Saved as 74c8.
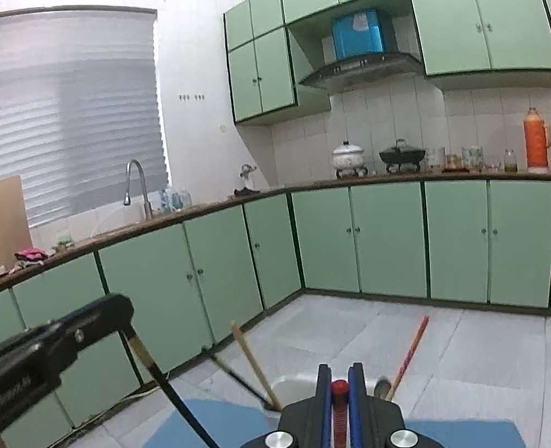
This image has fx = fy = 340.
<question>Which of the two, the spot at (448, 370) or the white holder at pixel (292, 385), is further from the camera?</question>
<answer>The spot at (448, 370)</answer>
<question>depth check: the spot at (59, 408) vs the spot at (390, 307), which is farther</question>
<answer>The spot at (390, 307)</answer>
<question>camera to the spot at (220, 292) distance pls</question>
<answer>1.83 metres</answer>
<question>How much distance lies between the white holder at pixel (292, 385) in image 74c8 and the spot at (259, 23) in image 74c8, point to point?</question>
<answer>2.61 metres</answer>
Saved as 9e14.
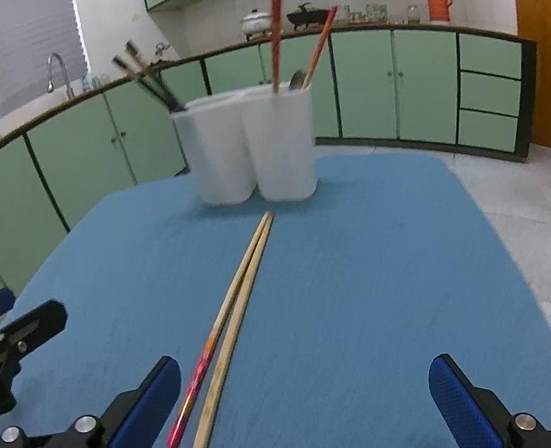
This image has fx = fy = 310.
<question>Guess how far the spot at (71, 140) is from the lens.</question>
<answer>1.23 metres</answer>
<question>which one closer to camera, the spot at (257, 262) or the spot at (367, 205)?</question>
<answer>The spot at (257, 262)</answer>
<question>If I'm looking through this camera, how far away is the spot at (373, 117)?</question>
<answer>1.74 metres</answer>
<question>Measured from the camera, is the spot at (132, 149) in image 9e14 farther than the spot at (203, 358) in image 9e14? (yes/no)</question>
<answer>Yes</answer>
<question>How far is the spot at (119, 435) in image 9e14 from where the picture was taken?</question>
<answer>0.06 metres</answer>
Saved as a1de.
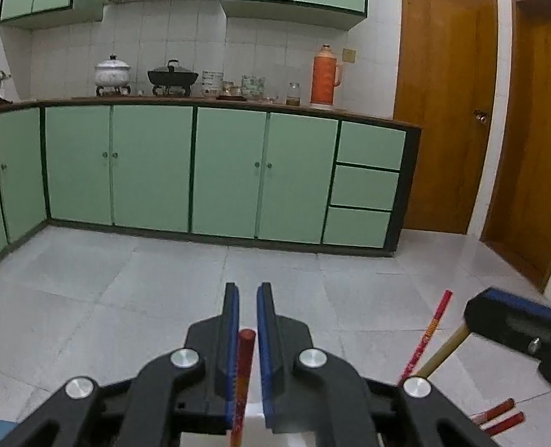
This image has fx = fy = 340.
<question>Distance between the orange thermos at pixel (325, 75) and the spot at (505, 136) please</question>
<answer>1.64 metres</answer>
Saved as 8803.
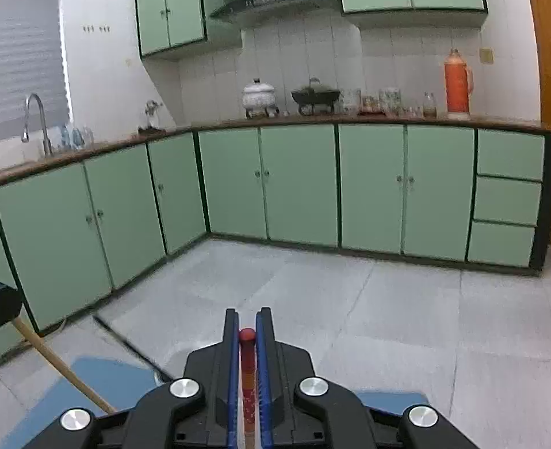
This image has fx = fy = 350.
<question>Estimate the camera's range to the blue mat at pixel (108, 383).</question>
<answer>0.47 metres</answer>
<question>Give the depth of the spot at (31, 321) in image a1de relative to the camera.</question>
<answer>0.98 metres</answer>
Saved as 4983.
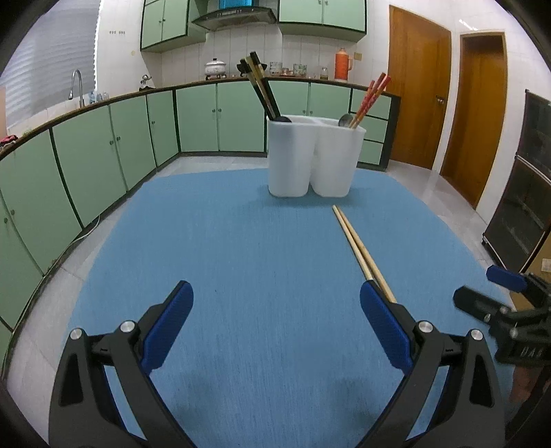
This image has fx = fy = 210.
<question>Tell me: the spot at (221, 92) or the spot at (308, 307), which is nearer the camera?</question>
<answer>The spot at (308, 307)</answer>
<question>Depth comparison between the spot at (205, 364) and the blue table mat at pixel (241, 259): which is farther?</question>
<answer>The blue table mat at pixel (241, 259)</answer>
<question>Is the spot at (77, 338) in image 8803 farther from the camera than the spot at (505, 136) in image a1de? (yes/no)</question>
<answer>No</answer>
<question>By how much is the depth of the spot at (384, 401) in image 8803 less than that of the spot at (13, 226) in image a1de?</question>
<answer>0.95 metres</answer>
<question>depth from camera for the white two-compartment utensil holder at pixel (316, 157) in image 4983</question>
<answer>0.30 metres</answer>
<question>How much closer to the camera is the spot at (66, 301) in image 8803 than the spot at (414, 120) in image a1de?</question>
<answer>0.75 metres</answer>
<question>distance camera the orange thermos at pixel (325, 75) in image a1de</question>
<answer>1.58 metres</answer>
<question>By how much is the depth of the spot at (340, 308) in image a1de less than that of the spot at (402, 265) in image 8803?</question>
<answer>0.44 metres</answer>
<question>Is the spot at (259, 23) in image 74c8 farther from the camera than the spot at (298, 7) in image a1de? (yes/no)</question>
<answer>Yes</answer>
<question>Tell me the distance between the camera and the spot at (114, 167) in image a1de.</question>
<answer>1.66 metres</answer>
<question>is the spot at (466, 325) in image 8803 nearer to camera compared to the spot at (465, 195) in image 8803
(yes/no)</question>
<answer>Yes</answer>
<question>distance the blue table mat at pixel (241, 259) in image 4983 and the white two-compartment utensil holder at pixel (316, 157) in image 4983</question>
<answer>0.19 metres</answer>
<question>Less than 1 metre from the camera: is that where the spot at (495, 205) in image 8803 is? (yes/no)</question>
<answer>No</answer>
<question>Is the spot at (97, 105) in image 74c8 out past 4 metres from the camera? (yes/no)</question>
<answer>No</answer>
